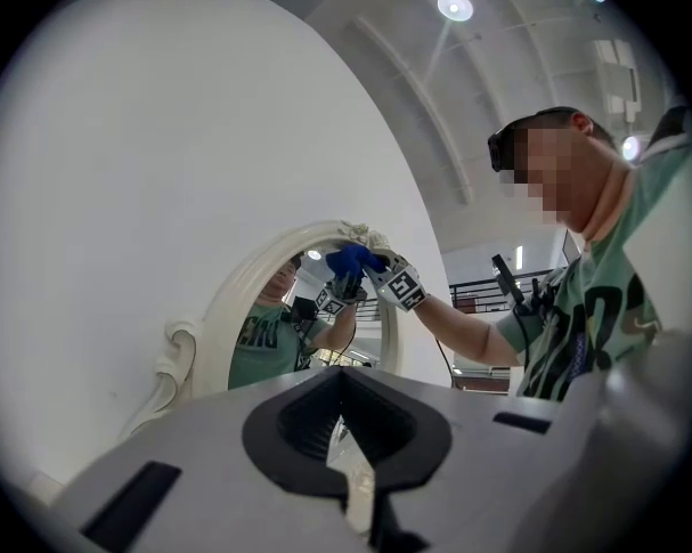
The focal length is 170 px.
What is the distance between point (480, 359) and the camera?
34.8 cm

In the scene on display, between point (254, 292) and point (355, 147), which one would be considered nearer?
point (254, 292)

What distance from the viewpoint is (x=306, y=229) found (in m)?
0.338

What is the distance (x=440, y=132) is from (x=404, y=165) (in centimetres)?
396.8

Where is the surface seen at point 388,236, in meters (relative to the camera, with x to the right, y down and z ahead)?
(0.170, -0.162, 0.678)

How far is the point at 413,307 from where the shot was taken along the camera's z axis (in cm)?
38.1

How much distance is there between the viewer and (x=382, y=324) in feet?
1.832

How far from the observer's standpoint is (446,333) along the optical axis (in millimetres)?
382

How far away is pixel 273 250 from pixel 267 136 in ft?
1.000

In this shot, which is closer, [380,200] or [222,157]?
[222,157]

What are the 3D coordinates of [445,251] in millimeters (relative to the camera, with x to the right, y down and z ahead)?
(3229, -829, 5169)

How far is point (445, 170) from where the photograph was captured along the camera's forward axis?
12.736ft

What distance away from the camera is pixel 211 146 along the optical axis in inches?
9.10

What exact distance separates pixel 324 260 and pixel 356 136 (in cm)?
66.3

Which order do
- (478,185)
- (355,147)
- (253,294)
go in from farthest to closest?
(478,185) → (355,147) → (253,294)

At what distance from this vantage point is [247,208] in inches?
10.95

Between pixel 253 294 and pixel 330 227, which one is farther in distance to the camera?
pixel 330 227

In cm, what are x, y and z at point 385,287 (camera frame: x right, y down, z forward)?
(9.1, 2.6, 38.8)

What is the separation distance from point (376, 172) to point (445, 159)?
4669 mm

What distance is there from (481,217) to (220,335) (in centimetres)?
601.8

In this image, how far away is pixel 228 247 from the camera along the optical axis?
0.246 meters

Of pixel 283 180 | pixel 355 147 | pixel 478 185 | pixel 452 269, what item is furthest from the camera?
pixel 452 269

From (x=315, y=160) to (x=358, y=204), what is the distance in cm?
19.7
